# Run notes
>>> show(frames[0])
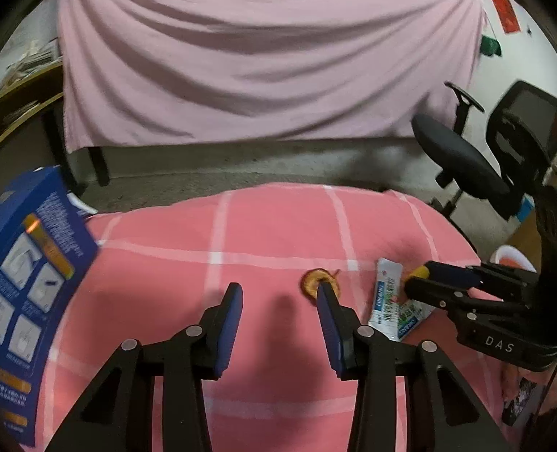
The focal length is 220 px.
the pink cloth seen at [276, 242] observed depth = 17 centimeters
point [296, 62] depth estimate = 64 centimeters
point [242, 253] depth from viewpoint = 16 centimeters
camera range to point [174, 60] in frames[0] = 55 centimeters
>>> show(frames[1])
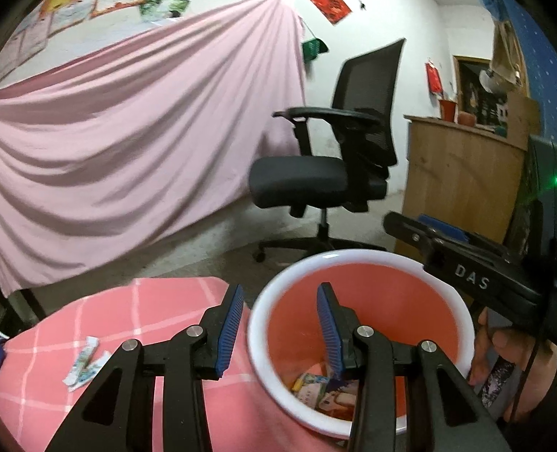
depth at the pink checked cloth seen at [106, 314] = 21 centimeters
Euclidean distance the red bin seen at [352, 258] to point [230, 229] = 91 centimeters
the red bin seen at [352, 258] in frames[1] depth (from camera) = 33 centimeters
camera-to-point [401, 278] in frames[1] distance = 30 centimeters
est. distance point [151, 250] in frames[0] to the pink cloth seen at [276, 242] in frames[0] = 9 centimeters
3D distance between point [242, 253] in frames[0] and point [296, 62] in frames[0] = 78 centimeters
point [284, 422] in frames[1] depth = 12 centimeters
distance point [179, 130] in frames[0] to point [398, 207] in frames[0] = 80 centimeters
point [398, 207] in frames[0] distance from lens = 22 centimeters
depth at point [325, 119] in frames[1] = 44 centimeters
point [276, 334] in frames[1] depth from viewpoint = 26 centimeters
